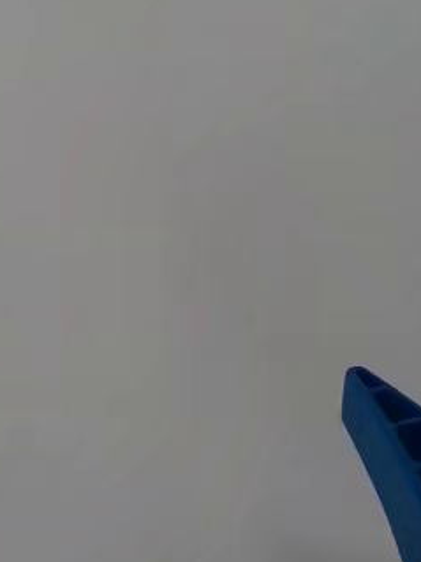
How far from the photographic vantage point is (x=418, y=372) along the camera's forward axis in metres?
0.23

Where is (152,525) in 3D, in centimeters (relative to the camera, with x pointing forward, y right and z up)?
(31.0, -2.6, -10.4)

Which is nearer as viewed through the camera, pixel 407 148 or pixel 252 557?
pixel 407 148

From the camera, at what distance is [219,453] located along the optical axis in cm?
27.4

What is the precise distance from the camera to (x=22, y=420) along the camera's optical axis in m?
0.32

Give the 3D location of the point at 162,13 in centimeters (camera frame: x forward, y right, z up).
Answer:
(21.0, -1.5, 8.5)

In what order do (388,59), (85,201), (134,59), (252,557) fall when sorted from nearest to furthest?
1. (388,59)
2. (134,59)
3. (85,201)
4. (252,557)

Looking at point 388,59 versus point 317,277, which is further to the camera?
point 317,277

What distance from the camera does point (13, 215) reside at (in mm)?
268

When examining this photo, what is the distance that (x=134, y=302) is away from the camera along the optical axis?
0.26 m

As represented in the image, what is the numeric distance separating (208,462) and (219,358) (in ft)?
0.15

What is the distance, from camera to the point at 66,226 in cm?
26.1

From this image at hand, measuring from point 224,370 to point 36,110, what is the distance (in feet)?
0.39

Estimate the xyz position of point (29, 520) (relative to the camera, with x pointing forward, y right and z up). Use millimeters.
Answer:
(351, -90, -118)

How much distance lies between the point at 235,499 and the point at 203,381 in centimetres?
5.1

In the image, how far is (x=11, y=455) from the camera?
332 millimetres

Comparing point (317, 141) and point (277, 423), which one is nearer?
point (317, 141)

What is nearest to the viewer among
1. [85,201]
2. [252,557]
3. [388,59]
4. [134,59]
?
[388,59]

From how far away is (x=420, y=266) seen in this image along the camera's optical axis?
21.4 centimetres

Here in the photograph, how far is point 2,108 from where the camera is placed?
24.9cm

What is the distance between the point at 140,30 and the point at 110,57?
1.5 cm

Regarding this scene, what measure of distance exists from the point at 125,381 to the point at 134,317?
0.03m

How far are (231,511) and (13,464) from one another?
114mm
